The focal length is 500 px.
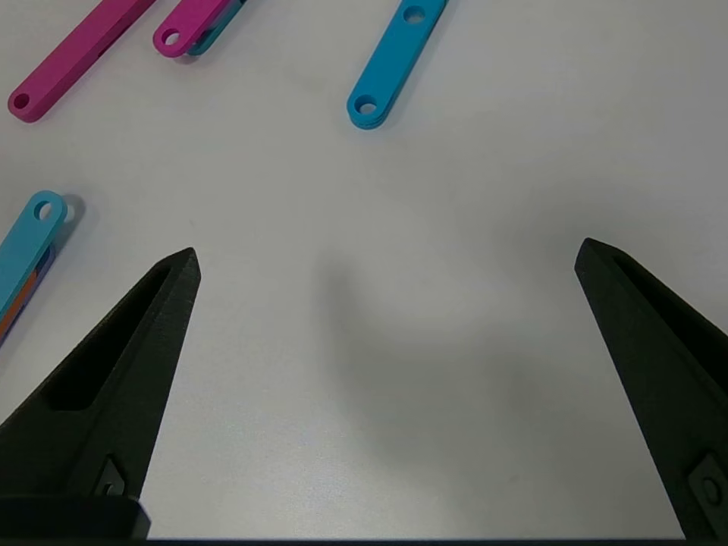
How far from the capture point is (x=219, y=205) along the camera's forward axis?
224 millimetres

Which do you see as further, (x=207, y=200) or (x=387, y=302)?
(x=207, y=200)

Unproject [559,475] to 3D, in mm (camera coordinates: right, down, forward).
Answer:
(70, 72, 177)

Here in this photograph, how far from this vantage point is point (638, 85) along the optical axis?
21.2cm

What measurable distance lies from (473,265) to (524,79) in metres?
0.088

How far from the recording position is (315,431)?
192 millimetres

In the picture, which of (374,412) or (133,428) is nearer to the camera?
(133,428)

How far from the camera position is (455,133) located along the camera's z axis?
218 millimetres

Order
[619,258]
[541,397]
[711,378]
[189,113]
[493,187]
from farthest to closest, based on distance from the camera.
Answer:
[189,113], [493,187], [541,397], [619,258], [711,378]

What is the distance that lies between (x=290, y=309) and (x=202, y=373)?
0.150ft

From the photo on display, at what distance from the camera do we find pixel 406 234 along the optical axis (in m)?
0.209

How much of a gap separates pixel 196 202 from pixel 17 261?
0.085m

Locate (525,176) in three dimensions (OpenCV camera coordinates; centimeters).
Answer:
(6.7, -4.0, 20.8)

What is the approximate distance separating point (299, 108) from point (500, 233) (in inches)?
4.31

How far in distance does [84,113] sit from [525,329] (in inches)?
9.33

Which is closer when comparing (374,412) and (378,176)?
(374,412)

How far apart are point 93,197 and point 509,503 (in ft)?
0.741

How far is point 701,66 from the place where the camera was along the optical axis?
210mm

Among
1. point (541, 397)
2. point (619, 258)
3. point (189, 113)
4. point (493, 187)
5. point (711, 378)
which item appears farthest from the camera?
point (189, 113)

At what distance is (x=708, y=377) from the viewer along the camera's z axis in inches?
3.12

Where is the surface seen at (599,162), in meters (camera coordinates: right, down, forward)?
(0.097, -0.045, 0.205)

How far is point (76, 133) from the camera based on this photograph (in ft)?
0.807

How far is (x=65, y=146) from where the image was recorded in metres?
0.245
